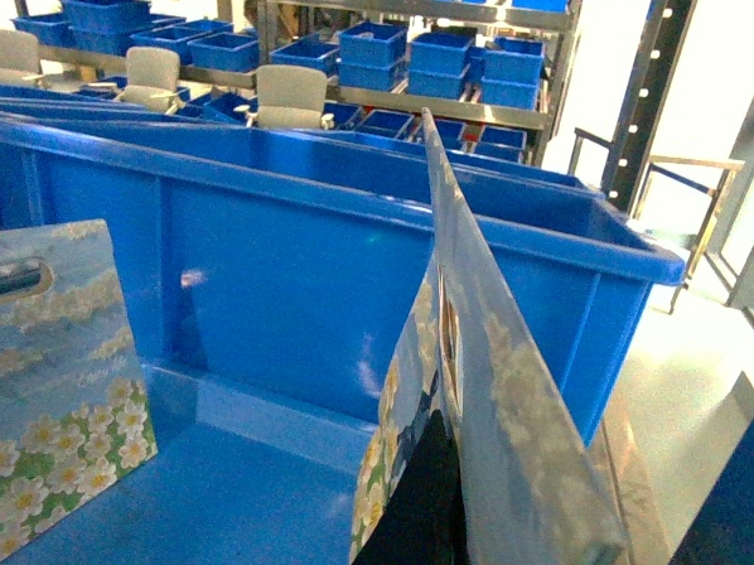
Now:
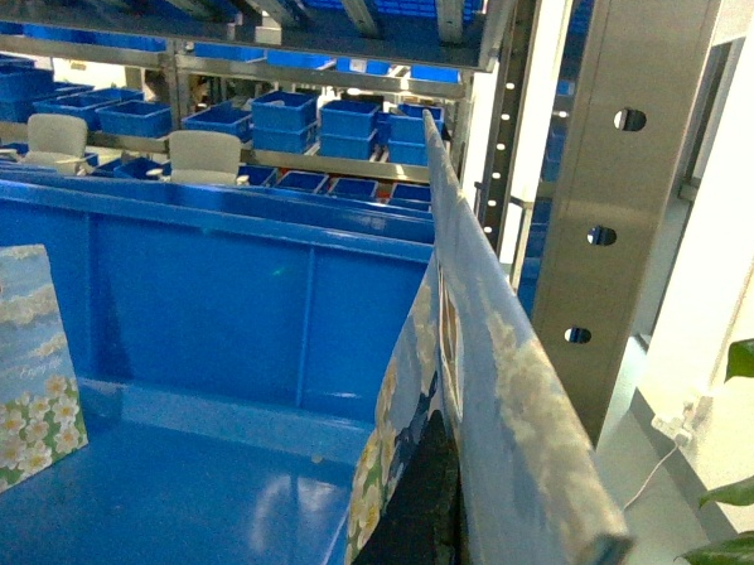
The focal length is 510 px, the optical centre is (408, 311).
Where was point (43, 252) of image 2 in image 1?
[104, 229]
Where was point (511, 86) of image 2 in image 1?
[668, 13]
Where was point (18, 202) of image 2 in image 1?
[83, 159]
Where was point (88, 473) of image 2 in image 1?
[155, 497]
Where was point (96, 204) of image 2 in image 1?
[168, 166]
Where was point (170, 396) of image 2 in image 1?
[250, 398]
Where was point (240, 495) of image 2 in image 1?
[328, 544]
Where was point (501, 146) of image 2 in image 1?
[644, 93]
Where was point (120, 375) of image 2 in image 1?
[194, 366]
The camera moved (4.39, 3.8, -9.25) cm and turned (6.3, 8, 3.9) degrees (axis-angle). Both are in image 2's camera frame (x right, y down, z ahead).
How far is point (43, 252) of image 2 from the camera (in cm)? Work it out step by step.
Match in image 1: (104, 229)
Lens distortion: small
Without the rotation = (104, 229) rotated by (-6.3, -8, -3.9) degrees = (-2, 306)
Disparity in y = 306 - 252 = 54 px
Pixels from centre = 306 - 311 = -5 px
Depth = (focal length * move down - pixels from centre * move ahead) / disparity = (510 * 3.8 - (-5) * (-9.25)) / 54 = (1938 - 46.25) / 54 = 1891.75 / 54 = 35.0 cm
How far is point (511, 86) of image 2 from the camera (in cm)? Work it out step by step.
Match in image 1: (668, 13)
Lens distortion: small
Without the rotation = (668, 13) rotated by (-6.3, -8, -3.9) degrees = (556, 85)
Disparity in x = 556 - 511 = 45 px
Pixels from centre = 556 - 408 = 148 px
Depth = (focal length * move right - pixels from centre * move ahead) / disparity = (510 * 4.39 - 148 * (-9.25)) / 45 = (2238.9 - (-1369)) / 45 = 3607.9 / 45 = 80.2 cm
